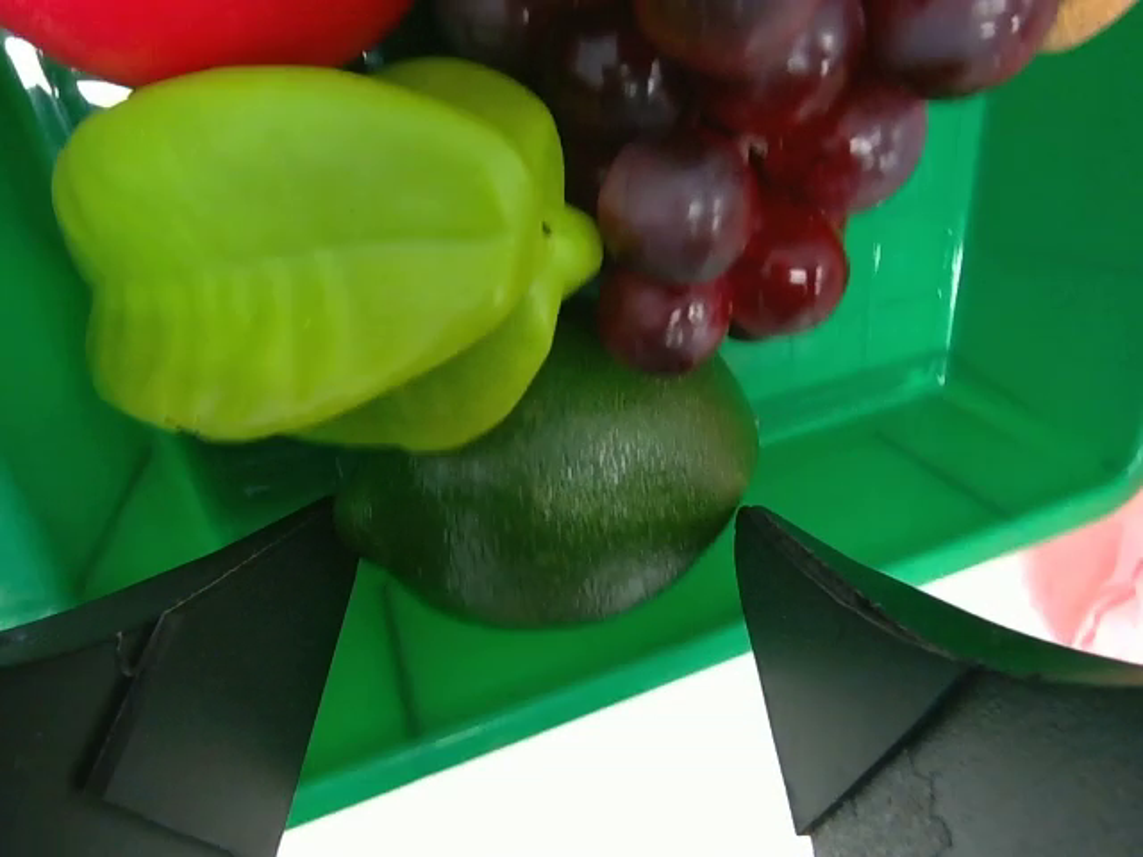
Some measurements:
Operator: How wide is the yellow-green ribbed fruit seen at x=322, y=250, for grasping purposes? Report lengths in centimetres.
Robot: Approximately 6.5 cm.
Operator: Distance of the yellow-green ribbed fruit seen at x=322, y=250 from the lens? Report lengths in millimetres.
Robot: Roughly 79 mm from the viewpoint.
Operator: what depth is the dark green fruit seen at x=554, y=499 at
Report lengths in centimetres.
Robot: Close to 11.4 cm.
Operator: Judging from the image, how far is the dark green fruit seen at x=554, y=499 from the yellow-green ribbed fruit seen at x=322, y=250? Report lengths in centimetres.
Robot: They're about 5.3 cm apart.
